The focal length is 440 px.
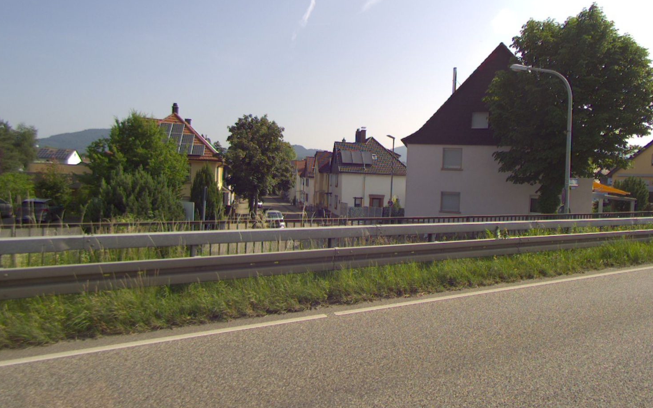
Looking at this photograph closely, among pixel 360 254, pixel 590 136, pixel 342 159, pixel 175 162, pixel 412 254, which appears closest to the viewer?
pixel 360 254

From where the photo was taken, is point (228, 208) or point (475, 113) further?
point (228, 208)

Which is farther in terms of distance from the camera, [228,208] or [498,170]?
[228,208]

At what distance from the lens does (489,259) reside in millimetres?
7612

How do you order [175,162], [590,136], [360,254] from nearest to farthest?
[360,254]
[590,136]
[175,162]

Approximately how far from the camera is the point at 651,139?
151 ft

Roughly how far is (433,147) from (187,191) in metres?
20.2

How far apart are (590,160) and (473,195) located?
745 cm

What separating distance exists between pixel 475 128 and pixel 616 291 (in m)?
24.8

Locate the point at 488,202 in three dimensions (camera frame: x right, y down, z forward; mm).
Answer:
(11129, -121, 29969)

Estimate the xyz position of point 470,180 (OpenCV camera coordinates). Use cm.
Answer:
(997, -157, 3018)

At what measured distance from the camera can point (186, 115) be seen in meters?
47.9

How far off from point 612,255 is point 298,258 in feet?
24.5

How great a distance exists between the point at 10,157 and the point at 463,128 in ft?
240

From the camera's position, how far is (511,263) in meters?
7.87

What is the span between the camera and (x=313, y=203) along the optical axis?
2821 inches

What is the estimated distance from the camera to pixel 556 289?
6.78 m

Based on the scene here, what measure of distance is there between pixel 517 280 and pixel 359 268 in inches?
113

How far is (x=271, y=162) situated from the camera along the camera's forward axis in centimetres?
2856

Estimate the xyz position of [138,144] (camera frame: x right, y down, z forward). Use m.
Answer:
(-12.31, -3.72, 28.75)

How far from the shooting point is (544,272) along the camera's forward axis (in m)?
8.04

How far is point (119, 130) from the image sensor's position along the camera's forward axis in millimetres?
29907

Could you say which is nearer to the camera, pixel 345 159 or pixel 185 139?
pixel 185 139
